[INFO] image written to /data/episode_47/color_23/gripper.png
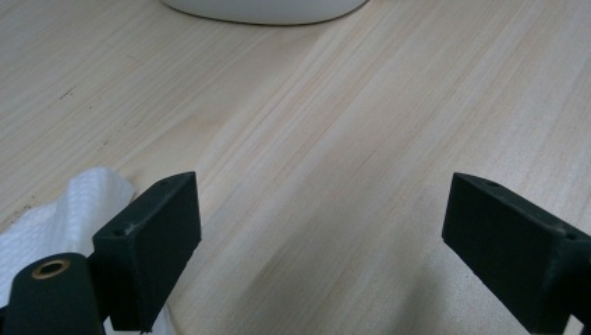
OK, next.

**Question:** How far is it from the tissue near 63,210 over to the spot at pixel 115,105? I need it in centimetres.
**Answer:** 8 cm

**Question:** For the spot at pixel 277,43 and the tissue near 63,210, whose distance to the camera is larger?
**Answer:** the spot at pixel 277,43

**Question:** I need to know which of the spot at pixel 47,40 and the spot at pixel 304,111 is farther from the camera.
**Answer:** the spot at pixel 47,40

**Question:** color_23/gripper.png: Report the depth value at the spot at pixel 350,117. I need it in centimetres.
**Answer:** 15 cm

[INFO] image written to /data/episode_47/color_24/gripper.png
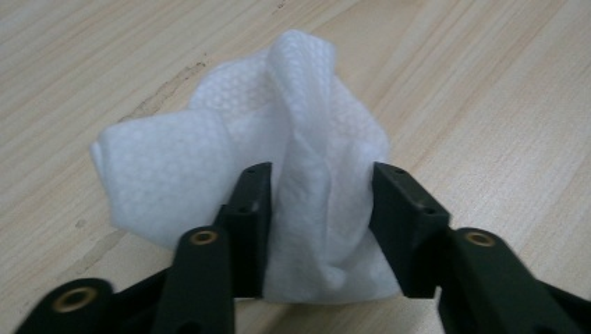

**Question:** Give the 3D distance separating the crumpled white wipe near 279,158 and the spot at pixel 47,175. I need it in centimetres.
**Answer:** 10 cm

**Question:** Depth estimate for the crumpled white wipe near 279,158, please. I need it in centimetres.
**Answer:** 10 cm

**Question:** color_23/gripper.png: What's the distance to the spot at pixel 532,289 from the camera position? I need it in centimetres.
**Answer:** 6 cm

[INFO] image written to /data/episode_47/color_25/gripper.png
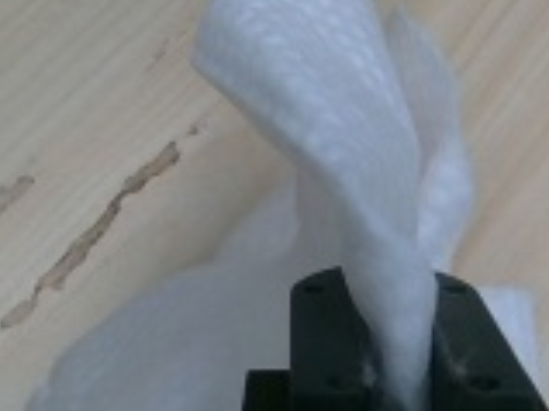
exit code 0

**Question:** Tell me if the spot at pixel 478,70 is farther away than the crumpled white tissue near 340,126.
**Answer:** yes

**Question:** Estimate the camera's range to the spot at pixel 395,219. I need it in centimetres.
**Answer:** 10 cm

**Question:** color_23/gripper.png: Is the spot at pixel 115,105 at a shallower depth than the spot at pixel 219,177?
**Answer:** no

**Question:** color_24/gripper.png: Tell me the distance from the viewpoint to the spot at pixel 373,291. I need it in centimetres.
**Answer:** 9 cm

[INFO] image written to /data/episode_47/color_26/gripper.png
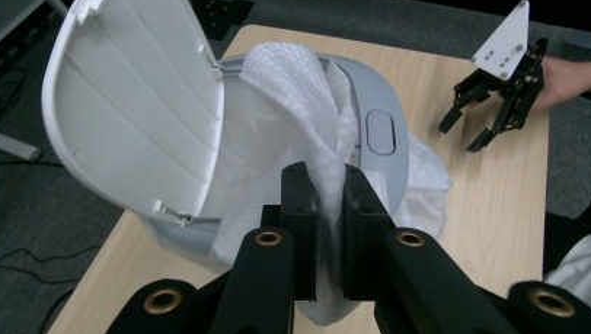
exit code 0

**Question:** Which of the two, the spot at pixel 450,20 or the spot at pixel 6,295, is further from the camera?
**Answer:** the spot at pixel 450,20

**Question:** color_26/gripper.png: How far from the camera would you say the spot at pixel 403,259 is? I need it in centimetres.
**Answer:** 7 cm

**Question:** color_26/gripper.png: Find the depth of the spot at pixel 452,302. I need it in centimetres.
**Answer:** 5 cm

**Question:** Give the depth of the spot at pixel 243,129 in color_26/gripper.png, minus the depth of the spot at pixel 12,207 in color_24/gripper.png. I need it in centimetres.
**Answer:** 24 cm

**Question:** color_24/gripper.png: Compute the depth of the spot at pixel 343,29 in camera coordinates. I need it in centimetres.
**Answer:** 14 cm

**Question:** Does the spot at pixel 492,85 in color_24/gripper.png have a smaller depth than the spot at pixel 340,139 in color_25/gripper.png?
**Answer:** no

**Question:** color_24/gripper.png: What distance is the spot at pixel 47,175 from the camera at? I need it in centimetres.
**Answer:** 12 cm

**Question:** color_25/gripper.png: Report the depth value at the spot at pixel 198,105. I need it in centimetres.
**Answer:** 20 cm

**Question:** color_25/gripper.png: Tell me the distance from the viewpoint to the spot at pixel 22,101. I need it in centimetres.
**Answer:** 20 cm

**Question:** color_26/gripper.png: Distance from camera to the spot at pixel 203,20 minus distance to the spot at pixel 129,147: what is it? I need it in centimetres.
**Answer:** 157 cm

